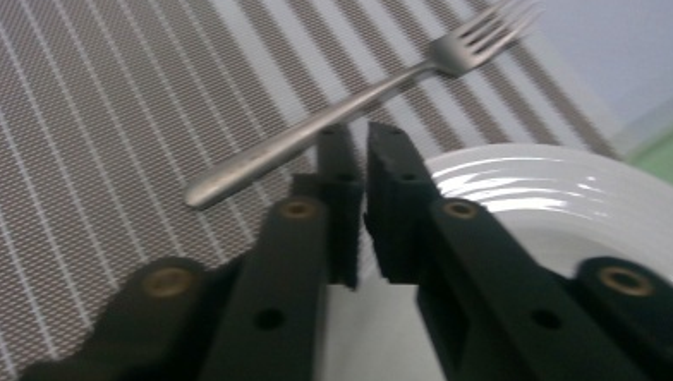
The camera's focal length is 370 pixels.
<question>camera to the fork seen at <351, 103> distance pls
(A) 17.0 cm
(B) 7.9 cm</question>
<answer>(A) 17.0 cm</answer>
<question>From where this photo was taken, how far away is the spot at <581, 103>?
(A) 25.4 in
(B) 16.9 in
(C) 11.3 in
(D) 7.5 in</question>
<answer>(D) 7.5 in</answer>
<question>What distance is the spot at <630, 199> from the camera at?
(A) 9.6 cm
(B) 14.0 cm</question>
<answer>(B) 14.0 cm</answer>
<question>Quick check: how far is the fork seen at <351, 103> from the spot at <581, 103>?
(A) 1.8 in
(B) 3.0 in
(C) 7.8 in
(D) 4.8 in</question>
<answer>(D) 4.8 in</answer>
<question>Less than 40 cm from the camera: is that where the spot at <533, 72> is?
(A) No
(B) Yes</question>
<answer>(B) Yes</answer>
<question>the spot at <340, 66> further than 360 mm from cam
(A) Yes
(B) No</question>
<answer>(B) No</answer>
